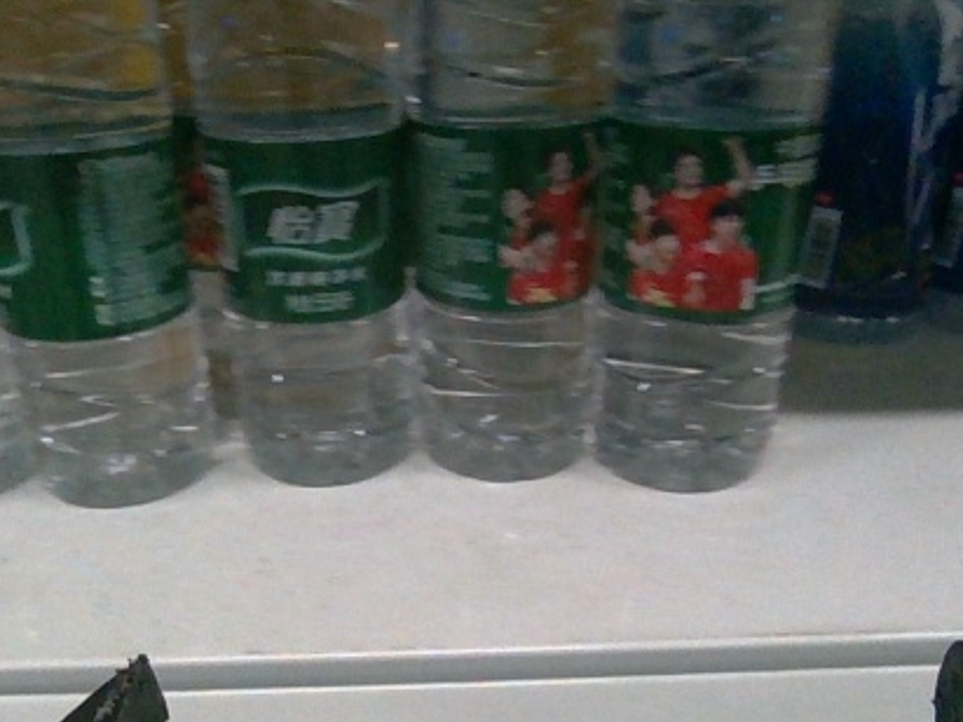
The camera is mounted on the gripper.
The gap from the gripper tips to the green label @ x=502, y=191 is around 8 inches.
